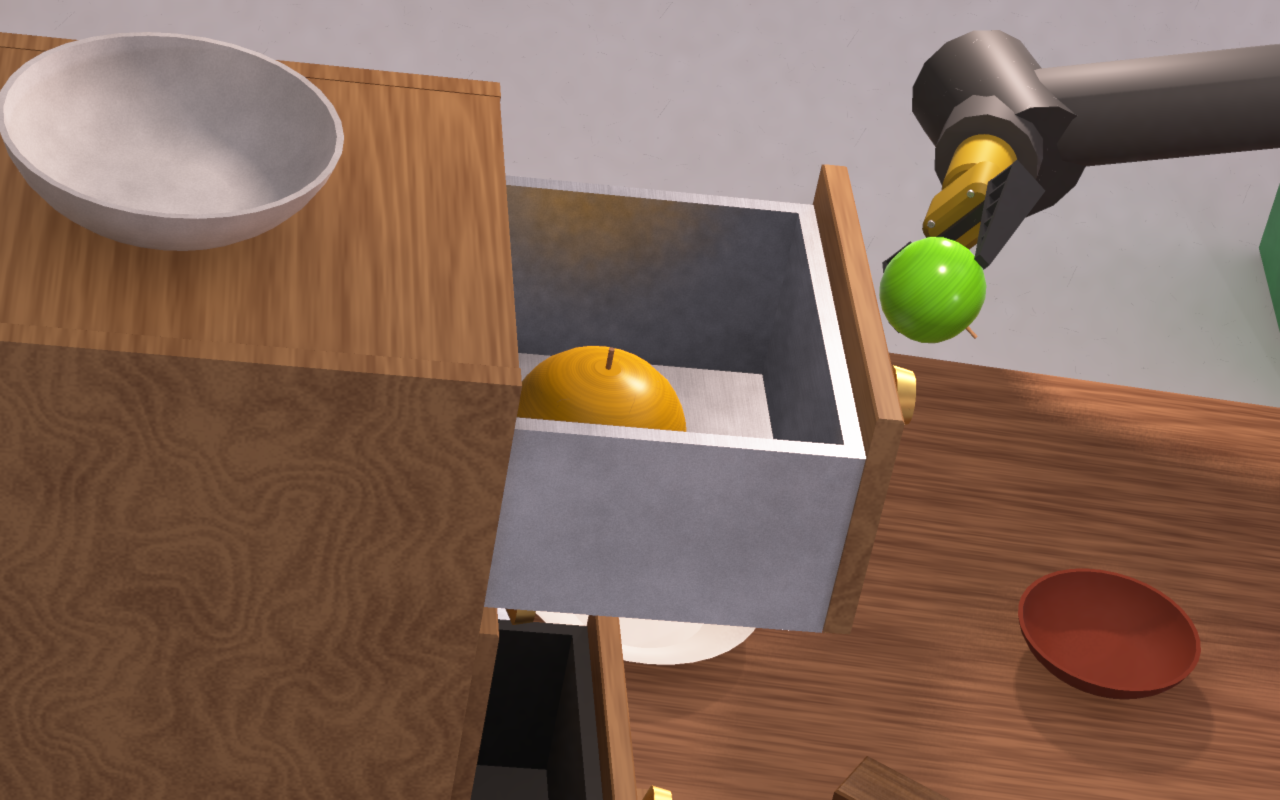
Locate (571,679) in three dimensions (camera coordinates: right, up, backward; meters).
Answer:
(-0.034, -0.141, -1.661)

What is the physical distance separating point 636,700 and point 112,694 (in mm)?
646

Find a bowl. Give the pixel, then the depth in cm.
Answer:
(1108, 633), 212.6 cm

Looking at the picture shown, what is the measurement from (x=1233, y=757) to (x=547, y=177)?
179.7cm

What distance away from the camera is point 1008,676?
2.082 m

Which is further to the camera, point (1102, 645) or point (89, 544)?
point (1102, 645)

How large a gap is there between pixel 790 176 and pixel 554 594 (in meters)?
2.427

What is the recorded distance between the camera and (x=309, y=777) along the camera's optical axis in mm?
1439

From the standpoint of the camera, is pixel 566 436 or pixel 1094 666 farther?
pixel 1094 666

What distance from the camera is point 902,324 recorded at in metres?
2.011

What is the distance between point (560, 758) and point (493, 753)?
54 mm

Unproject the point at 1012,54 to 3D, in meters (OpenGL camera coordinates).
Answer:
(0.255, 0.236, -2.259)

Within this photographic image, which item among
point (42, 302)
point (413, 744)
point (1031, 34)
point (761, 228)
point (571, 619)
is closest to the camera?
point (42, 302)

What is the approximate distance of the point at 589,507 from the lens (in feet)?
4.546

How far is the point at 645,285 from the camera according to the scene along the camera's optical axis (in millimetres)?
1545

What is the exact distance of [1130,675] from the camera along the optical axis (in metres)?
2.096

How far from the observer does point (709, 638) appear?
6.720 ft

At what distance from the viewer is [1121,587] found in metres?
2.137
